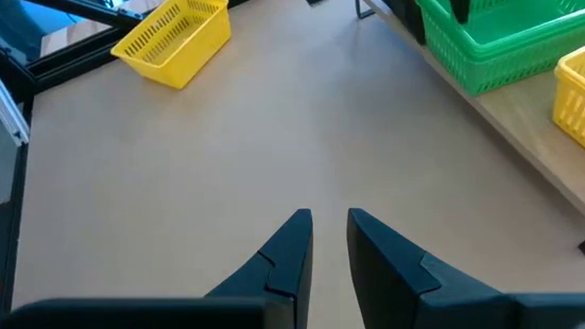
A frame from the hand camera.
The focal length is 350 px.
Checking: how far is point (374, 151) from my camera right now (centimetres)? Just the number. 37.1
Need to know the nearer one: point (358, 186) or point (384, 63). point (358, 186)
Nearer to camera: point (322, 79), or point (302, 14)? point (322, 79)
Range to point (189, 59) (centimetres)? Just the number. 50.1
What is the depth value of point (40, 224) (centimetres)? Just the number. 42.9
